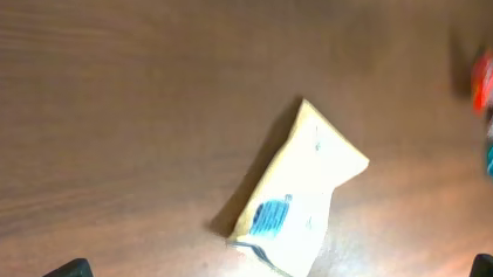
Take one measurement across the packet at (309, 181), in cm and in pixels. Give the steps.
True size ≈ 20.1 cm
Edges: (265, 261), (337, 132)
Size in pixels = √((337 - 265)² + (261 - 132)²) = 148 px
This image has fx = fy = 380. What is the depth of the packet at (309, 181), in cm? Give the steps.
Distance from the camera = focal length · true size / size in pixels = 380 · 20.1 / 148 = 51.6 cm
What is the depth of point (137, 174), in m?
0.409
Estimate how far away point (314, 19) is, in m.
0.541
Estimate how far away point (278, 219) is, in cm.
48.4
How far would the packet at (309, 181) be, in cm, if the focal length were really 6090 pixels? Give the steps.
Distance from the camera = focal length · true size / size in pixels = 6090 · 20.1 / 148 = 827.1 cm
